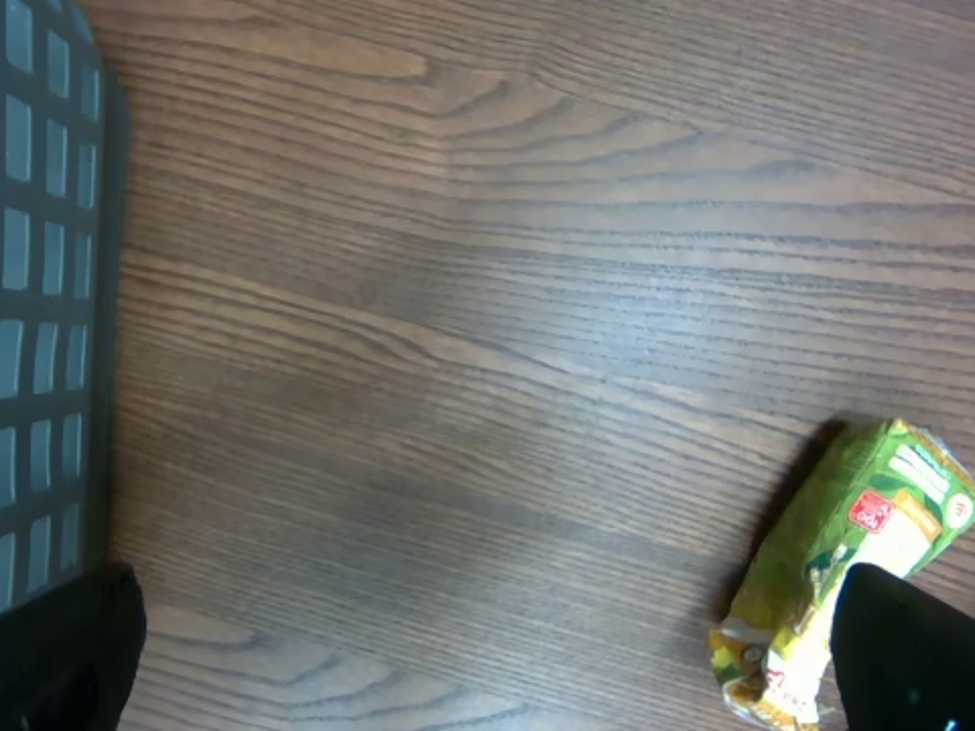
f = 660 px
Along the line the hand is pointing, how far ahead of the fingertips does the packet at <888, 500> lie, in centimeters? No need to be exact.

14 cm.

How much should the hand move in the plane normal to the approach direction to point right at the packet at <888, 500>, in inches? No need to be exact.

Right 7 in; down 4 in.

